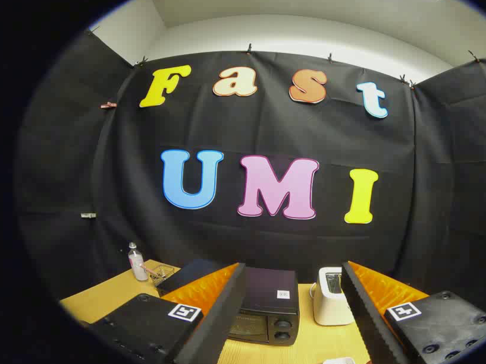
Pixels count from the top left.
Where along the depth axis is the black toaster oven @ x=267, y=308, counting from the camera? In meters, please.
about 0.32m
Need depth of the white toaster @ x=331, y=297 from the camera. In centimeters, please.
about 38cm
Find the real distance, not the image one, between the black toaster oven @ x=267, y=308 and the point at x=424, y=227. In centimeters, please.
about 97cm
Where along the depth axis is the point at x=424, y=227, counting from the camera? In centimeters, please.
about 67cm
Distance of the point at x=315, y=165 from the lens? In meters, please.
about 0.85m
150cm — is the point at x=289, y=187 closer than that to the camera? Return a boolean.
true
